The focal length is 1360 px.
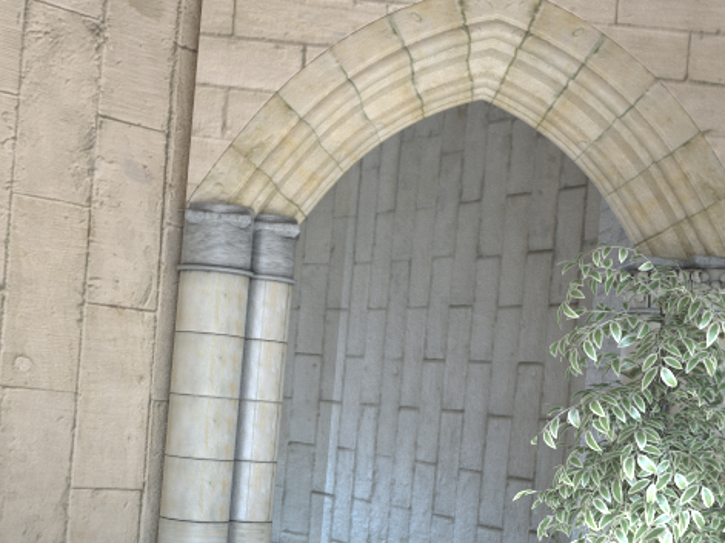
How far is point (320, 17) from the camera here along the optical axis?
520 cm

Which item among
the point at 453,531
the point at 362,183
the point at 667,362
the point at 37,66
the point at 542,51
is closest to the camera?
the point at 667,362

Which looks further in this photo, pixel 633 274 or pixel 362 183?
pixel 362 183

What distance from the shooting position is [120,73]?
508 centimetres

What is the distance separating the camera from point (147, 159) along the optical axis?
16.9 ft

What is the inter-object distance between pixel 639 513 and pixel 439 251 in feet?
17.3

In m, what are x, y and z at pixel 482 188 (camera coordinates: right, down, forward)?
(0.76, -0.52, 8.76)

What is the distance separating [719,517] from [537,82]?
2.17 meters

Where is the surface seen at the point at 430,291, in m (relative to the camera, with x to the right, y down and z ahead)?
(0.45, 0.14, 9.10)

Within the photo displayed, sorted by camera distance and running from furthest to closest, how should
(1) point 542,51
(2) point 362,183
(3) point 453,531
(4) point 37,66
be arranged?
(2) point 362,183 > (3) point 453,531 > (1) point 542,51 > (4) point 37,66

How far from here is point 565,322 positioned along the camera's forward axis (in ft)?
25.9

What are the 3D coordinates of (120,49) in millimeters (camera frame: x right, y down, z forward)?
(-885, -804, 5080)

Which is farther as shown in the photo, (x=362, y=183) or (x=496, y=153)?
(x=362, y=183)

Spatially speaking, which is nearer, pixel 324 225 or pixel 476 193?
pixel 476 193

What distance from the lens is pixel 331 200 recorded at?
1027 cm

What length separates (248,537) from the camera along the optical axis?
510 centimetres

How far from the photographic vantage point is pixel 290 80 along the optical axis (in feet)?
17.0

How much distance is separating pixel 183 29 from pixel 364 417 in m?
4.77

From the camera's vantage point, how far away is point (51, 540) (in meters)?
4.81

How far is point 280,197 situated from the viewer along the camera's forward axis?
5.28m

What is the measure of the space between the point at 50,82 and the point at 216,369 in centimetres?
117

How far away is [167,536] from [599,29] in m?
2.49

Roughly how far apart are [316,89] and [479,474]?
151 inches
